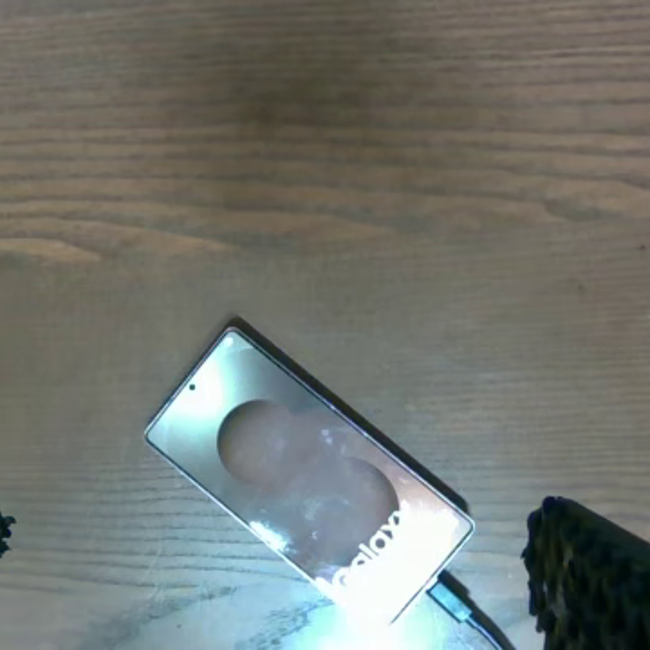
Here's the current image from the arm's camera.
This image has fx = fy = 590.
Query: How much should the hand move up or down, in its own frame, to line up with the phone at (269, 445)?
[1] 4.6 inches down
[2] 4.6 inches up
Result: [1]
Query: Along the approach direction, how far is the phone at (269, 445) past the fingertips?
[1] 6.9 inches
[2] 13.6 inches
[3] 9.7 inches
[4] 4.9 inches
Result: [1]
